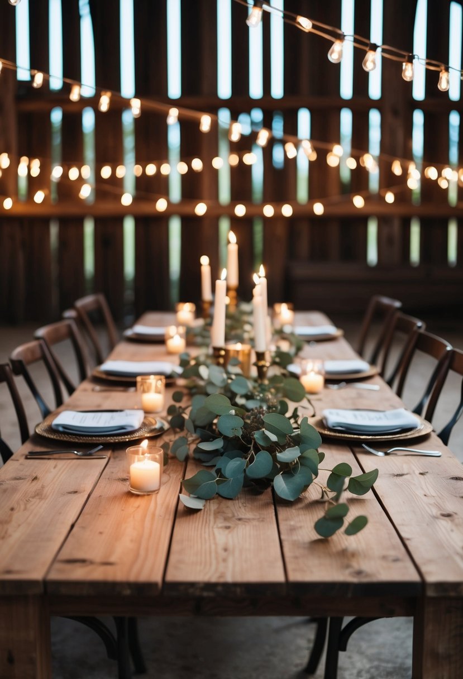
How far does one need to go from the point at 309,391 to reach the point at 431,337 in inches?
23.7

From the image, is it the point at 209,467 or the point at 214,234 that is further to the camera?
the point at 214,234

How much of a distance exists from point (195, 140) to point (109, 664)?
6750 millimetres

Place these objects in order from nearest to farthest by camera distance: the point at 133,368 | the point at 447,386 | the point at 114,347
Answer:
the point at 133,368
the point at 114,347
the point at 447,386

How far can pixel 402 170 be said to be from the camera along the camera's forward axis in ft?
26.9

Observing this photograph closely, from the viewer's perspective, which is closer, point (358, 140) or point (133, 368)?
point (133, 368)

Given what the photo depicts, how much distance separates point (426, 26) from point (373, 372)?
6481 millimetres

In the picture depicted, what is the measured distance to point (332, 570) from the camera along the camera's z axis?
121 centimetres

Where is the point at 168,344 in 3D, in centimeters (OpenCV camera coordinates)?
(-28, 2, 334)

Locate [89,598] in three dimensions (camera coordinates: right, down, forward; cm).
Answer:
(-23, 43, 124)

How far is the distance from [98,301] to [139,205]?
3.61 meters

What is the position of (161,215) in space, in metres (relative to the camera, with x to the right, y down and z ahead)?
(-0.74, -1.33, 8.04)

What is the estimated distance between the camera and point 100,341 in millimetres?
7312

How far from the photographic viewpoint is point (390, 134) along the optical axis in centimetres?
804

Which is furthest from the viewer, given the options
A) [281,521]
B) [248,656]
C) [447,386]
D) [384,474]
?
[447,386]

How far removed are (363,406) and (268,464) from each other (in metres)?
0.92

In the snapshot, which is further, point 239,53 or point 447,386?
point 239,53

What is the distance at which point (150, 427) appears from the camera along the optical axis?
2045mm

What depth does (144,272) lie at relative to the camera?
830cm

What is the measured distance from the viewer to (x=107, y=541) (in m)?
1.32

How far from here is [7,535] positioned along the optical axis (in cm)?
135

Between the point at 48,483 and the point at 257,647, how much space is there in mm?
979

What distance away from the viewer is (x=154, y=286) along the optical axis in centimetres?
835
